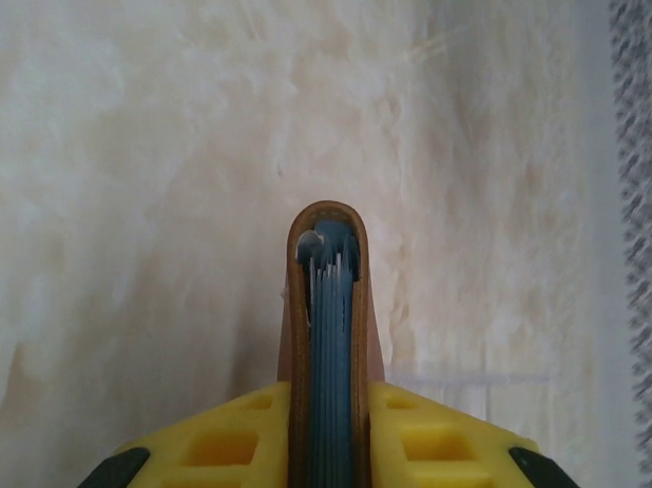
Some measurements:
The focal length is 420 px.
depth from camera for pixel <576, 88>
Report lengths in cm. No need to be exact. Just the number.
60
depth from camera for pixel <588, 96>
Report lengths in cm. No need to be exact. Just the number.
62
depth from camera for pixel <309, 327>
Report lengths in cm. No need to be exact. Just the number.
8
depth from camera for pixel <551, 258>
Report lengths in cm. No need to be exact. Just the number.
46
depth from camera for pixel <599, 278>
Report lengths in cm. No need to be exact. Just the number.
57
depth from camera for pixel <27, 72>
Report lengths in cm. No need to be exact. Just the number.
13
